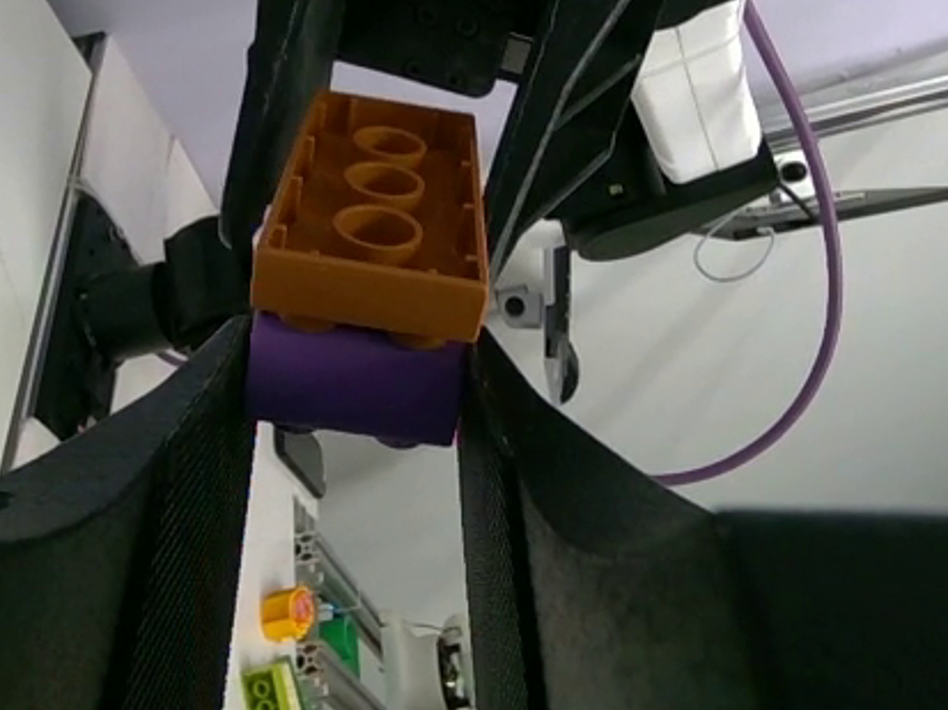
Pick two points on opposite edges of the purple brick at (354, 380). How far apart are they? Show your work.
Physical size ~ 1.5 cm
Edges: (347, 433), (361, 331)
Size in the image = sqrt((361 - 347)**2 + (433 - 331)**2) = 103 px
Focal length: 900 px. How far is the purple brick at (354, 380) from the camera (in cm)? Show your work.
Distance from the camera = focal length * physical size / size in the image = 900 * 1.5 / 103 = 13.1 cm
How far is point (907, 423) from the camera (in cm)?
166.3
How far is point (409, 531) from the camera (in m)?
1.77
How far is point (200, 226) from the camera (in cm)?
60.1
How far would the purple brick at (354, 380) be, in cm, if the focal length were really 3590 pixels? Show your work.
Distance from the camera = focal length * physical size / size in the image = 3590 * 1.5 / 103 = 52.3 cm
